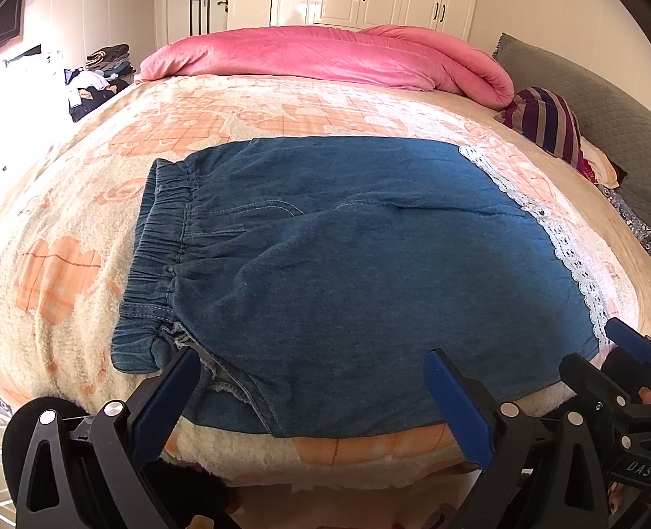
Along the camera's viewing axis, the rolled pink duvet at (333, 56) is 27.3 in out.
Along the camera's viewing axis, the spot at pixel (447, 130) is 20.0 in out.
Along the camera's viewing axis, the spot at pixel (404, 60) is 30.3 in out.
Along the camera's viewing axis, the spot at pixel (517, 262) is 9.5 in out.
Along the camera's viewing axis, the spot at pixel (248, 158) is 10.4 in out.
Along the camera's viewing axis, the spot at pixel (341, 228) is 8.6 in out.
